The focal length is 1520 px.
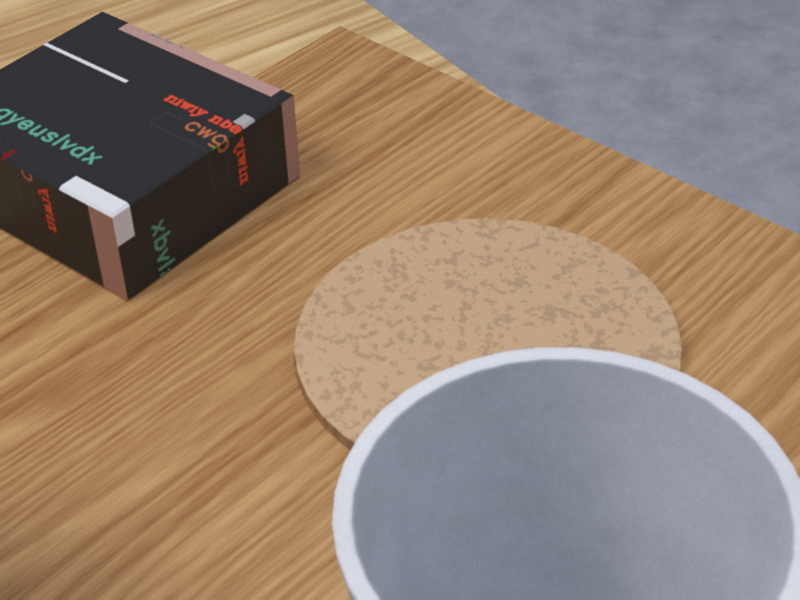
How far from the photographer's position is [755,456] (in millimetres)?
260

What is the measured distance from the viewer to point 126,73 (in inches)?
17.89

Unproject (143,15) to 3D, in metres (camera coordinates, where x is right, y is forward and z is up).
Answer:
(-0.092, 0.545, 0.102)

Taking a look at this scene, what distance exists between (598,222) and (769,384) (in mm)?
78

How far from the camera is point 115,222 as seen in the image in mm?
404

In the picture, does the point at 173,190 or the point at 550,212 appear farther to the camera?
the point at 550,212

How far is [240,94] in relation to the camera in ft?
1.457

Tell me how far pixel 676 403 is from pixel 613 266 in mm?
153

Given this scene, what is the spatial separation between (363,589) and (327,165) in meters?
0.248

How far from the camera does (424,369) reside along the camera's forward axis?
39.3 centimetres

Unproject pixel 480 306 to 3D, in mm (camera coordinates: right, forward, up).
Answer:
(22, 411, -2)

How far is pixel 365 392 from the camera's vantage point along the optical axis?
387mm

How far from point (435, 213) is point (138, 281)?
0.295ft

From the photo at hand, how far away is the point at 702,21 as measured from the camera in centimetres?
204.4

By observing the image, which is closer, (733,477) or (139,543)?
(733,477)

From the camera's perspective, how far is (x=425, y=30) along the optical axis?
204.5 centimetres
